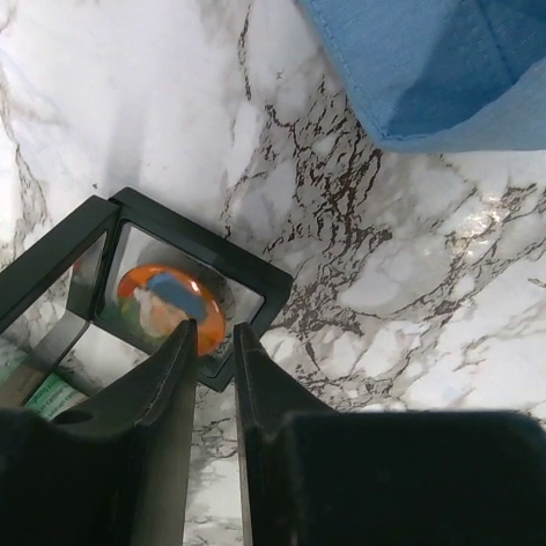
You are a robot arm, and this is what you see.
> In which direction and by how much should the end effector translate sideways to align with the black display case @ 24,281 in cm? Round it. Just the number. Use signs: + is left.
5
